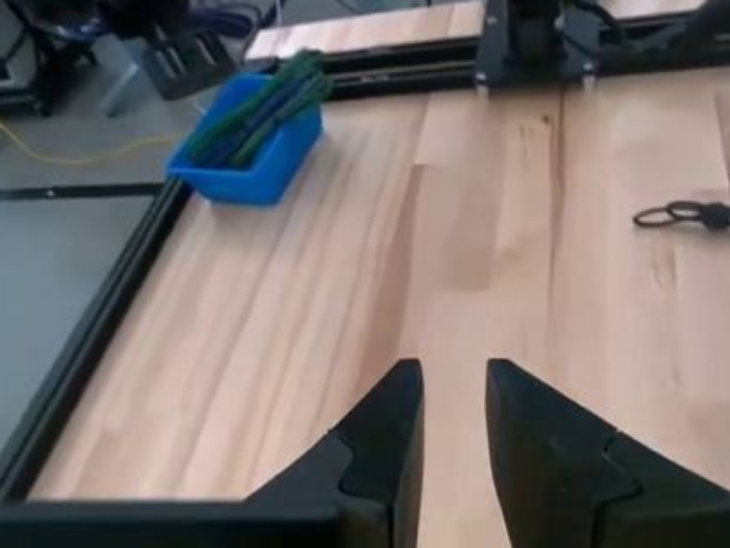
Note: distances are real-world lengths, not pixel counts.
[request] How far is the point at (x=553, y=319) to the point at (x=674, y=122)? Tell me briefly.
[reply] It comes to 241 mm.
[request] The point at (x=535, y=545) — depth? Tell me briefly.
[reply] It's 78 mm away.
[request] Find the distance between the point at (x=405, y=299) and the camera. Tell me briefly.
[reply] About 481 mm.
